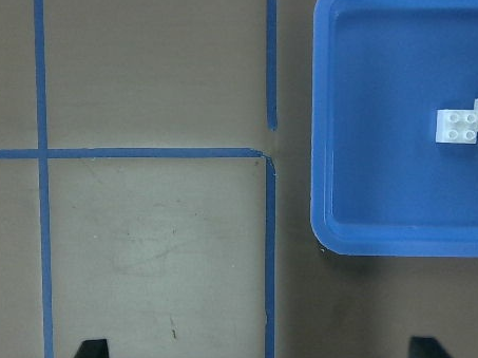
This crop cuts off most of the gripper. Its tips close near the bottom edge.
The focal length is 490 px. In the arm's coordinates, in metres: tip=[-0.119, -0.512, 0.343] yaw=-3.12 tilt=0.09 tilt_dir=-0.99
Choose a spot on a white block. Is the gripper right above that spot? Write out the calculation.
White block: at (456, 124)
Going straight down, the gripper lands at: (254, 210)
Offset right in the image ≈ 0.195 m
Offset up in the image ≈ 0.085 m
Image right, in the arm's axes = (cos(yaw), sin(yaw)) = (cos(-3.12), sin(-3.12)) = (-1.000, -0.022)
Image up, in the arm's axes = (-sin(yaw), cos(yaw)) = (0.022, -1.000)
Move = offset right × image right + offset up × image up = 0.195 × (-1.000, -0.022) + 0.085 × (0.022, -1.000) = (-0.193, -0.089) m
Goal = tip + move = (-0.119, -0.512) + (-0.193, -0.089) = (-0.312, -0.601) m
Distance to move = √((-0.193)² + (-0.089)²) = 0.213 m
Lined up (within 0.02 m)? 0.213 ≥ 0.02, so no
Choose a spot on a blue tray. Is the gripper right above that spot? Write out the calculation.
Blue tray: at (414, 44)
Going straight down, the gripper lands at: (254, 210)
Offset right in the image ≈ 0.161 m
Offset up in the image ≈ 0.166 m
Image right, in the arm's axes = (cos(yaw), sin(yaw)) = (cos(-3.12), sin(-3.12)) = (-1.000, -0.022)
Image up, in the arm's axes = (-sin(yaw), cos(yaw)) = (0.022, -1.000)
Move = offset right × image right + offset up × image up = 0.161 × (-1.000, -0.022) + 0.166 × (0.022, -1.000) = (-0.157, -0.170) m
Goal = tip + move = (-0.119, -0.512) + (-0.157, -0.170) = (-0.276, -0.682) m
Distance to move = √((-0.157)² + (-0.170)²) = 0.231 m
Lined up (within 0.02 m)? 0.231 ≥ 0.02, so no
